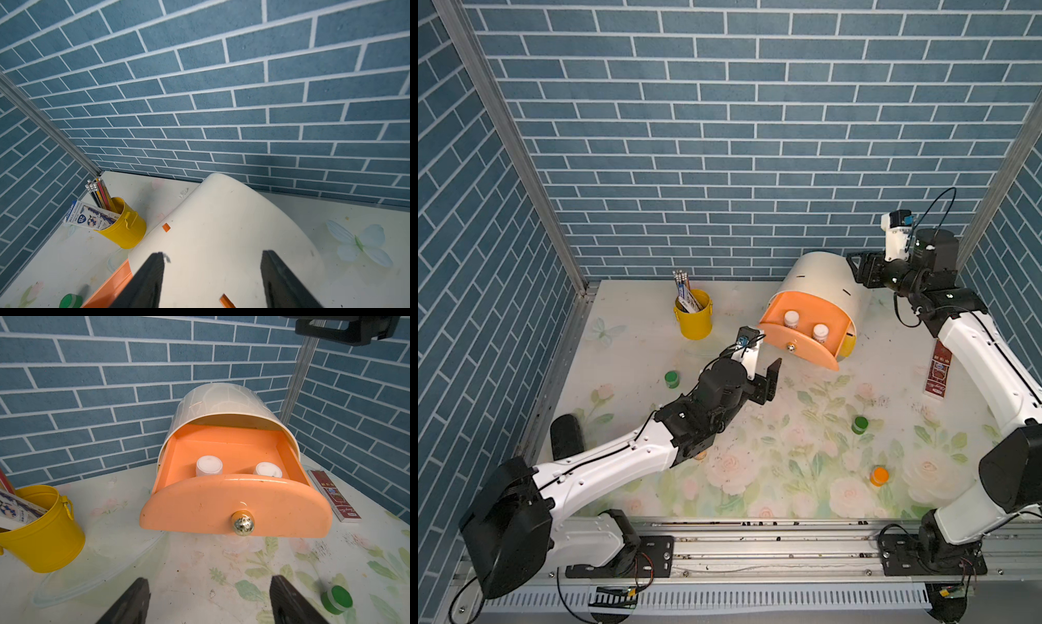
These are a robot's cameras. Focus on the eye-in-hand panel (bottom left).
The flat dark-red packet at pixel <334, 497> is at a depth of 19.1 in.
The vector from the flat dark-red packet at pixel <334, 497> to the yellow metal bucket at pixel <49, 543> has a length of 26.0 in.
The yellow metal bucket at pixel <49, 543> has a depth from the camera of 11.0 in.
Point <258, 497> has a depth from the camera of 6.0 in.
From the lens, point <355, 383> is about 21.1 in away.
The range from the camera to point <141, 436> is 20.5 in.
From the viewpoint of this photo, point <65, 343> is 14.1 in away.
